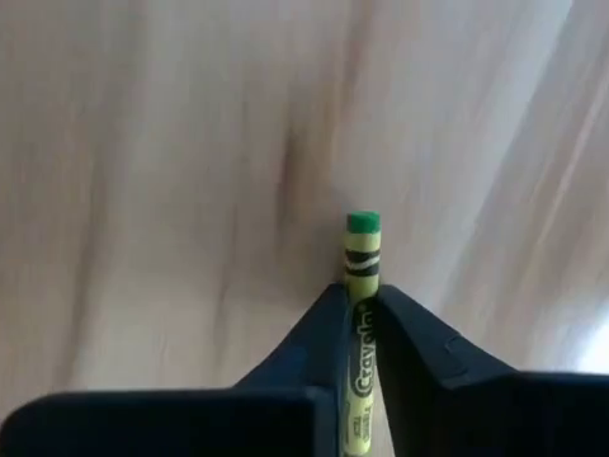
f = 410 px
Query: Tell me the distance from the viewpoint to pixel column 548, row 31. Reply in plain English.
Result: Somewhere near 10.5 cm.
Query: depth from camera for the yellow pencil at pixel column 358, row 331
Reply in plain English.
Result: Close to 10.5 cm.
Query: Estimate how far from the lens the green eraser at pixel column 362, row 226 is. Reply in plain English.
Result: I'd say 10.1 cm.
